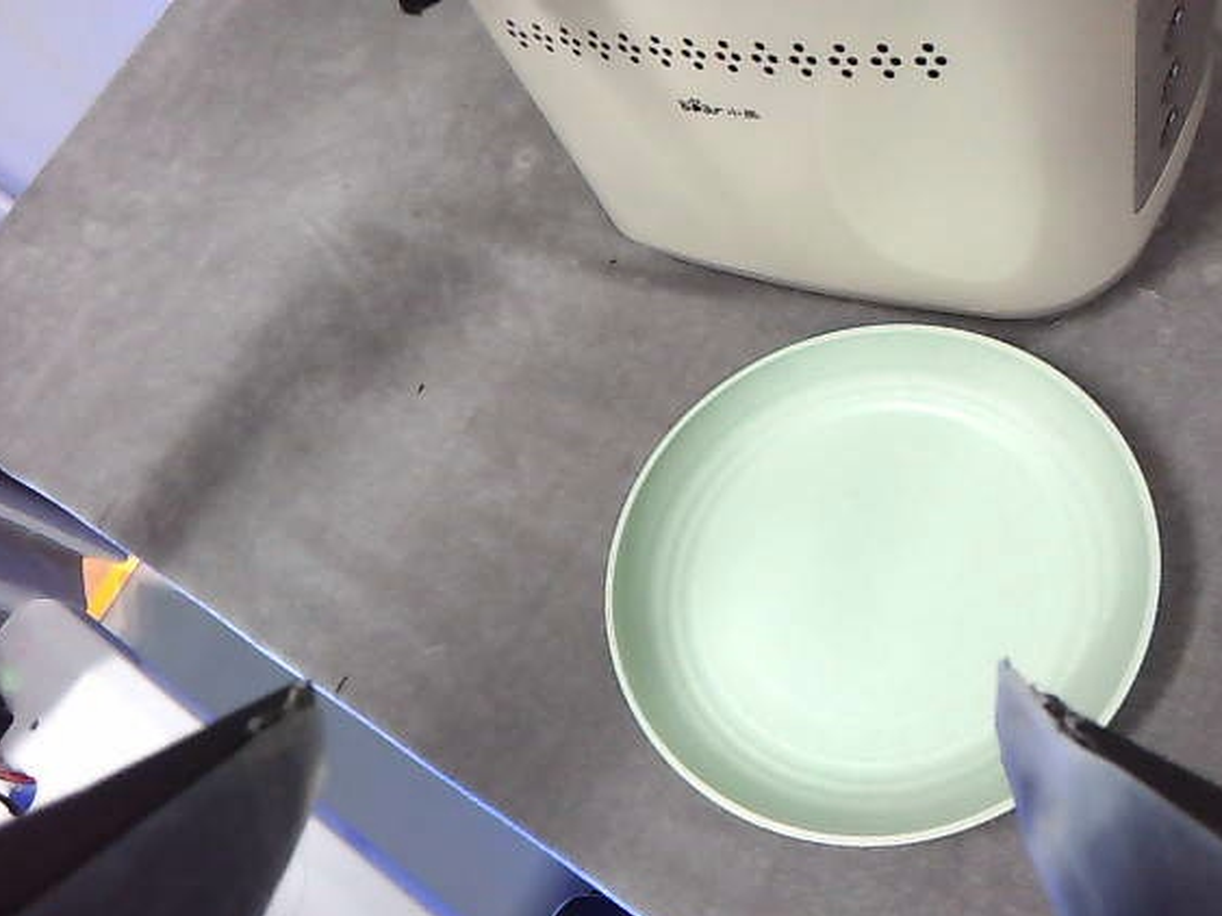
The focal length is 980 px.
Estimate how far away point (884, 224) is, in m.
0.357
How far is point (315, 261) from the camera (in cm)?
58.9
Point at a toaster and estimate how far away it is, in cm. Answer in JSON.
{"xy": [977, 157], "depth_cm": 30.7}
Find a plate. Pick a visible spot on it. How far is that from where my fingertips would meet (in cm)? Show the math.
Where the fingertips would meet: pixel (667, 707), depth ≈ 13.4 cm
Plate: pixel (895, 509), depth ≈ 38.3 cm
Forward = object depth - fingertip depth = 38.3 - 13.4 = 24.9 cm
Right of the fingertips ≈ 8.9 cm
Down from the fingertips ≈ -3.0 cm
Distance = √(forward² + right² + down²) = √(24.9² + 8.9² + (-3.0)²) = 26.6 cm
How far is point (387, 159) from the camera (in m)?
0.603
